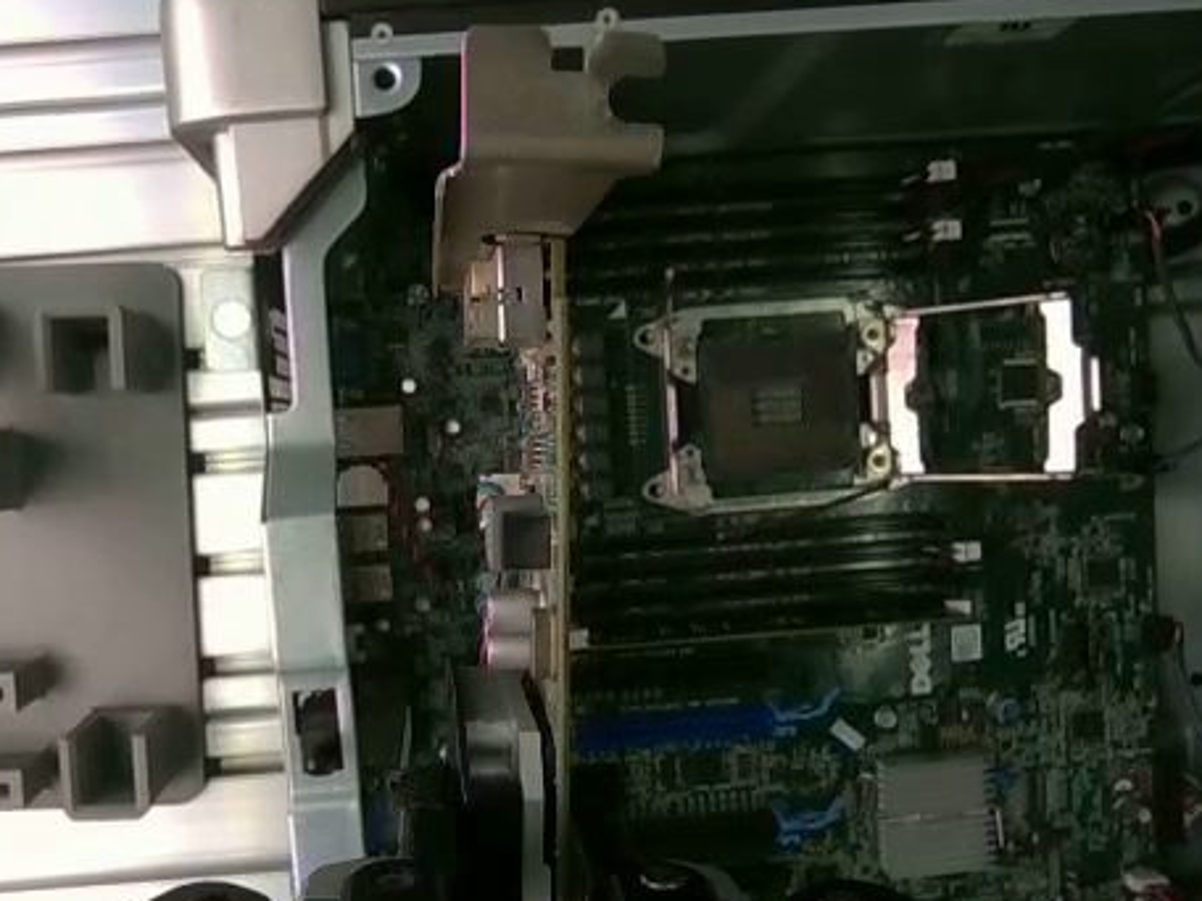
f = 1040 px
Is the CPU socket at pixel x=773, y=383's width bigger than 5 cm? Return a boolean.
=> true
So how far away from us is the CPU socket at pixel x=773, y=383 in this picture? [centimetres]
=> 38 cm
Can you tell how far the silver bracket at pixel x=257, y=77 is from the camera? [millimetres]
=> 227 mm
